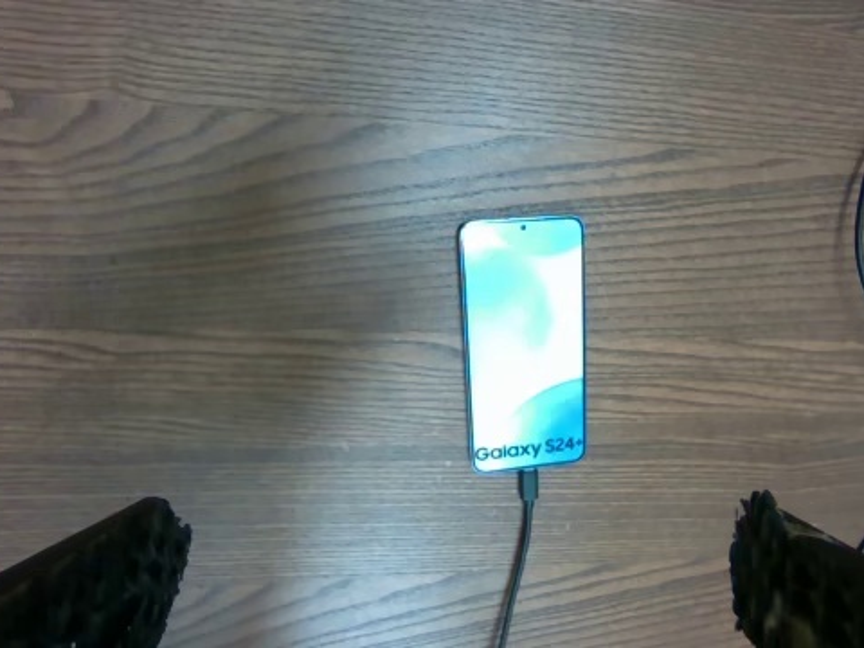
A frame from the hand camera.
The phone — how wide is it in reality, in millimetres?
My estimate is 74 millimeters.
Depth to the phone, please. Answer in millimetres.
About 345 millimeters from the camera.
What's the biggest dimension of the phone, in millimetres?
About 156 millimeters.
